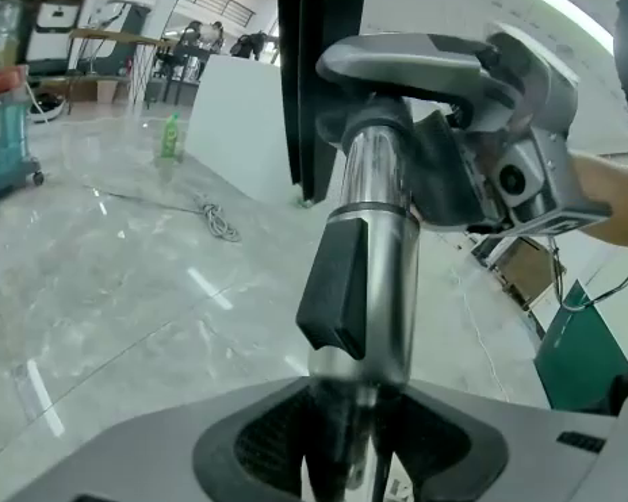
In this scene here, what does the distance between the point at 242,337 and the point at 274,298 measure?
14.5 centimetres

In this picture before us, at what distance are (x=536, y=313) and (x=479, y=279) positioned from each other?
99.4 cm

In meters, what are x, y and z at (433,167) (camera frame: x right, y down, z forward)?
(0.076, -0.058, 0.118)

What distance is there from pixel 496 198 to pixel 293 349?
45.9cm

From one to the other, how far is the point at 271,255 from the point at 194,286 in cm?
27.0

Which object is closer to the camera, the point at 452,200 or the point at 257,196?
the point at 452,200

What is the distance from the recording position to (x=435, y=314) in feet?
2.566

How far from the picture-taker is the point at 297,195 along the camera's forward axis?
1080 mm

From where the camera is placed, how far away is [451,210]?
0.118 metres

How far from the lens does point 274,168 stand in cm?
87.6

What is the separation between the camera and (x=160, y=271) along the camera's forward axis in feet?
1.530

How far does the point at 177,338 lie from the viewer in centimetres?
36.1

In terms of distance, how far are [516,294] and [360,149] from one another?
2.966 metres

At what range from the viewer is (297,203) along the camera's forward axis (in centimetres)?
109.5

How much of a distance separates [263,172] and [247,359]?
74.7 cm

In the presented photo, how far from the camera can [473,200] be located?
10.9 cm

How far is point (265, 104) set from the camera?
0.778 meters

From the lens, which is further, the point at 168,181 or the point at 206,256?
the point at 168,181

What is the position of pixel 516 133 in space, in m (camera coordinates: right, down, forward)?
(0.110, -0.073, 0.077)

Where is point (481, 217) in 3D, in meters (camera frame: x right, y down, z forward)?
(0.107, -0.026, 0.108)

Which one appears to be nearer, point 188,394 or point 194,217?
point 188,394

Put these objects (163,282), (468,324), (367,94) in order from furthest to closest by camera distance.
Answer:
(468,324) > (163,282) > (367,94)

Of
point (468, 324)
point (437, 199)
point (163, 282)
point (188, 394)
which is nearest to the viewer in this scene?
point (437, 199)
